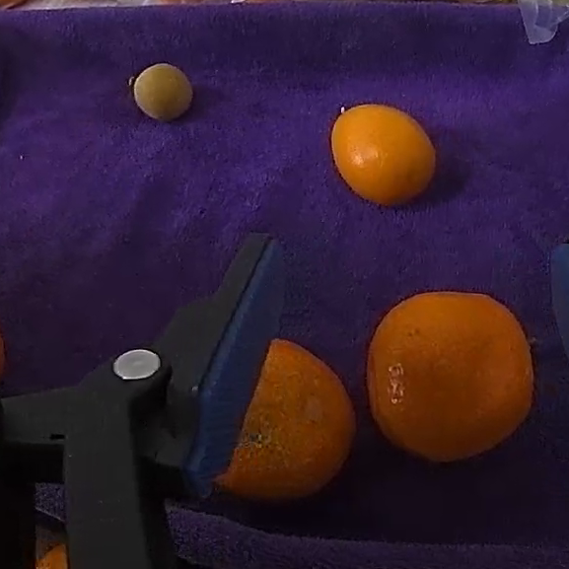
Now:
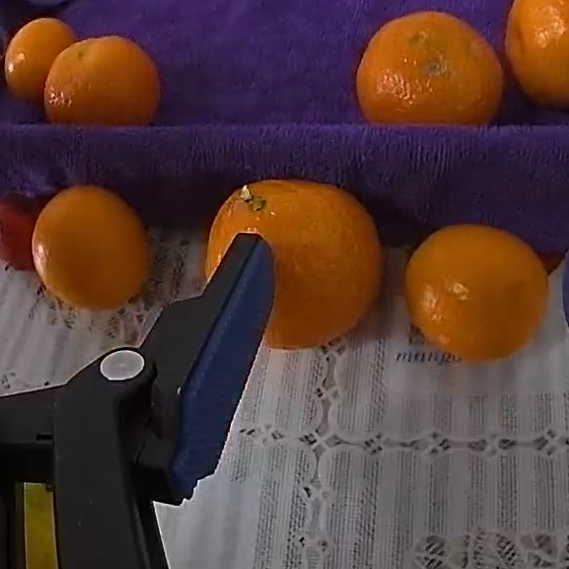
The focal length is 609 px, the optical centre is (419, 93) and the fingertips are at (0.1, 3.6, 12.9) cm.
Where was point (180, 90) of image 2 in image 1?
[30, 345]
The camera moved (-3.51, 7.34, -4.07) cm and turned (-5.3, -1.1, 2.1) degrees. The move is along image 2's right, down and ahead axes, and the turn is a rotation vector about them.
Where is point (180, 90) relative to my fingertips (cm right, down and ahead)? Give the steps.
In image 1: (30, 345)
Lens distortion: too large to triangulate
Estimated depth ≈ 20.9 cm
Right of the camera ≈ -8.6 cm
Down from the camera ≈ -0.1 cm
From the fingertips = (right, down, depth) - fingertips = (-8.6, -0.1, 20.9) - (0.1, 3.6, 12.9) = (-8.7, -3.7, 8.0) cm
Between the fingers? no
